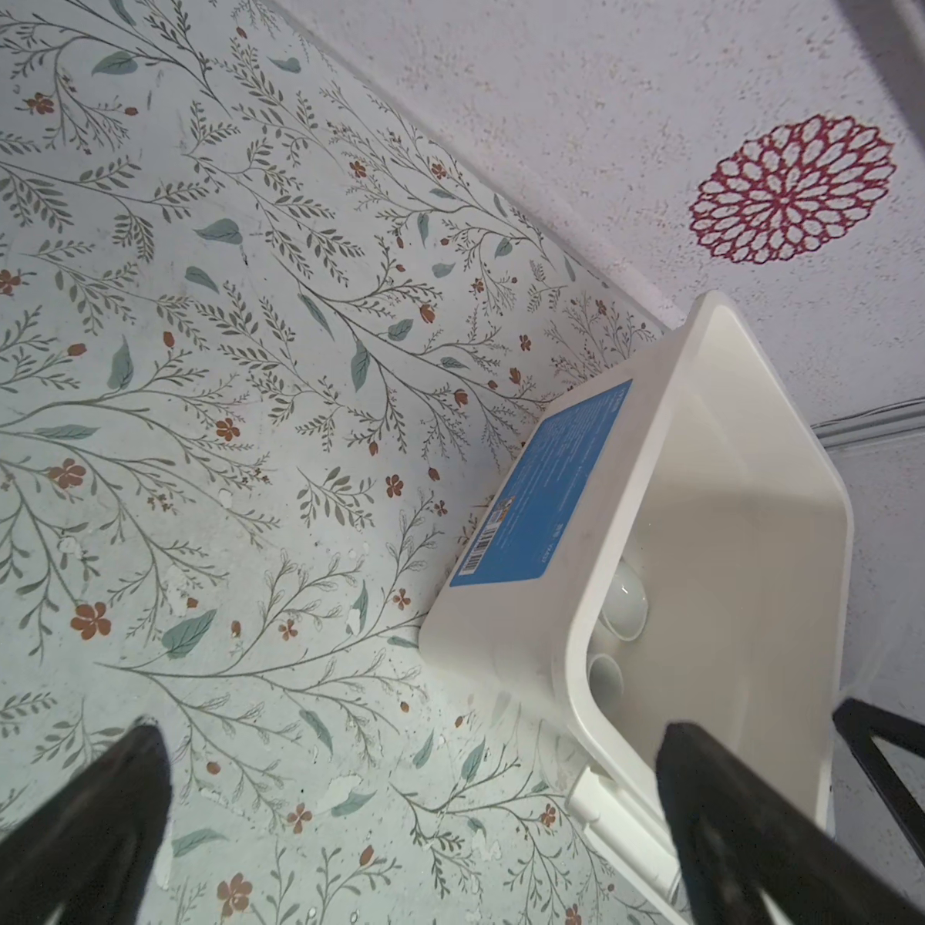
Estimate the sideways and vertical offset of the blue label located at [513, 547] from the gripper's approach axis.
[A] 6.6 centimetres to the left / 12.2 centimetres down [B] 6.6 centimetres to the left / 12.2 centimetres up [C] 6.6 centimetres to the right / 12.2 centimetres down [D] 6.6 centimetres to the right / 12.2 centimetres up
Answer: C
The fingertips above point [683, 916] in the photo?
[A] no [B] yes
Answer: B
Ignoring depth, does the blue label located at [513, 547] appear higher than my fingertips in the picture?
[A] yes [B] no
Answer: A
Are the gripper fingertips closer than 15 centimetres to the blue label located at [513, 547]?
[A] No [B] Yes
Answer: A
